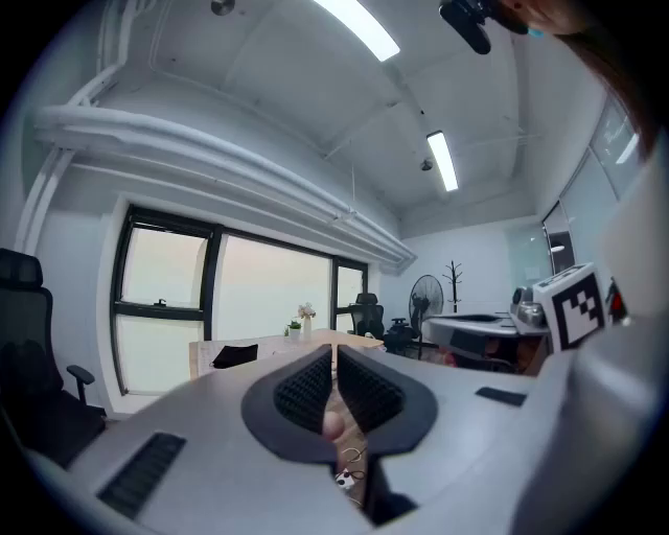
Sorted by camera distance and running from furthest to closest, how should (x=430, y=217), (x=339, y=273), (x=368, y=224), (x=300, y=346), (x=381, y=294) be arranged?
(x=430, y=217), (x=381, y=294), (x=339, y=273), (x=368, y=224), (x=300, y=346)

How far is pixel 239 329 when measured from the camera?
4.874 feet

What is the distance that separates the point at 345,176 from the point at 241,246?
1.916m

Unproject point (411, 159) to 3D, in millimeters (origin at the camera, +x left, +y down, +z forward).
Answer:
(-1300, -1821, 2189)

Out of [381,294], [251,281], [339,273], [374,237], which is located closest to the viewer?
[251,281]

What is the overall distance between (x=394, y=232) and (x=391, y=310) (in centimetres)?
181.3

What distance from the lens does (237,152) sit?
806mm

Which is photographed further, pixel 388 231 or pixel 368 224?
pixel 388 231

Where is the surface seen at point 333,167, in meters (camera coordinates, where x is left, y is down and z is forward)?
(0.000, -1.536, 2.186)

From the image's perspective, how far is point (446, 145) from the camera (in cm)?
136.6

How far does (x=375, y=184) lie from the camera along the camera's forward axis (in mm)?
2910

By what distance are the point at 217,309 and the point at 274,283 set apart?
0.706 metres

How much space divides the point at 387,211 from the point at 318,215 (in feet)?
7.541

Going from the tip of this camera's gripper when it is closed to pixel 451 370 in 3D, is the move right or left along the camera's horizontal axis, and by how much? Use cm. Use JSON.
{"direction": "right", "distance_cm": 4.9}

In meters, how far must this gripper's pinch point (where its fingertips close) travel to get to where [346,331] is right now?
2.760

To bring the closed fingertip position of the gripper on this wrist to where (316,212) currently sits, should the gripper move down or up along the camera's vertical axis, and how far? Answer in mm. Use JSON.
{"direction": "up", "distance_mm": 636}

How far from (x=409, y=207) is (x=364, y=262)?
2.019 m

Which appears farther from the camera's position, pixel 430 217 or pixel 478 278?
pixel 430 217

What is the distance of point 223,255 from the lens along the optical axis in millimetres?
1442

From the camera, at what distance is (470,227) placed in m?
2.647

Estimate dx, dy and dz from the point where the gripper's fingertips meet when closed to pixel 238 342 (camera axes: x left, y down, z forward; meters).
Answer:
(0.769, 0.548, 0.971)

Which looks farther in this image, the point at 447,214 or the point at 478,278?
the point at 447,214

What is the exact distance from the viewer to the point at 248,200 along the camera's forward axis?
1.352 m

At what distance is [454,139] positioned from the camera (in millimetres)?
1638

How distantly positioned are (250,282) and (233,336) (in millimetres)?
620

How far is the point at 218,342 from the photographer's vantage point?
992mm

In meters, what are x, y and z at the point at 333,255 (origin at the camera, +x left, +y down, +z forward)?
(0.001, -0.194, 2.563)
